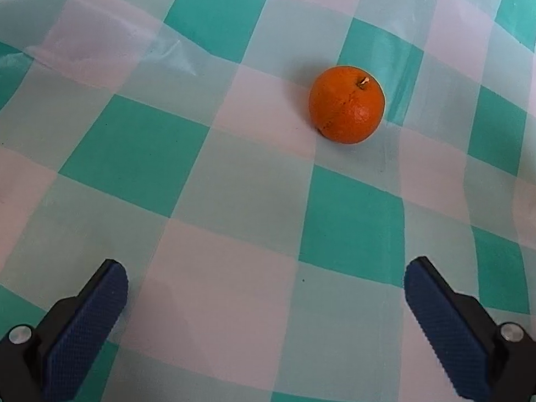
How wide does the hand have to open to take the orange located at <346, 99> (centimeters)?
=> 4.3 centimeters.
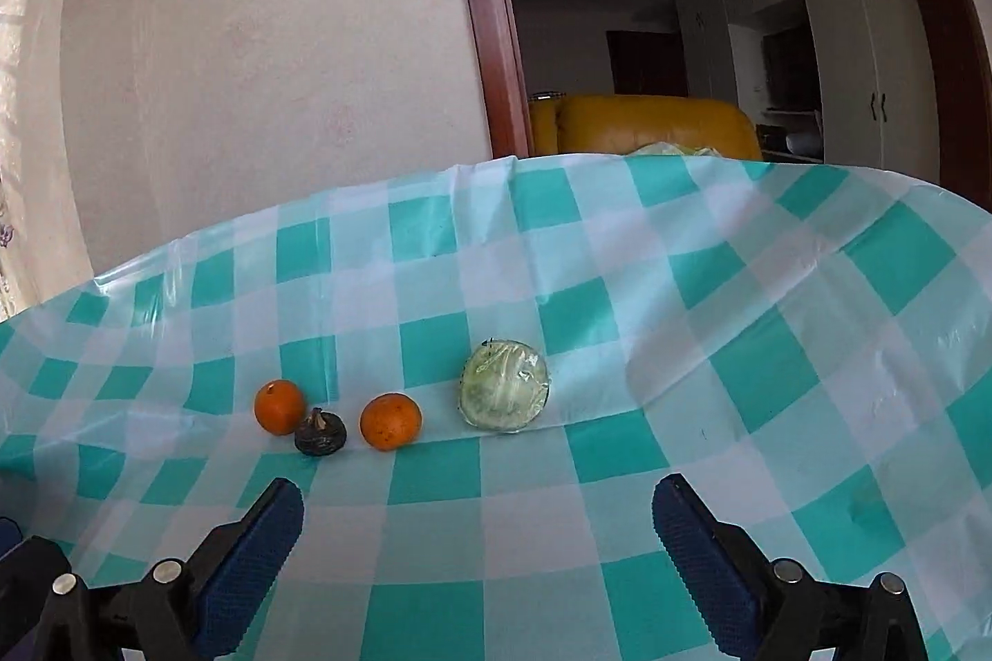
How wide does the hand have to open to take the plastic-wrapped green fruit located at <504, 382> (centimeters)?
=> 5.9 centimeters.
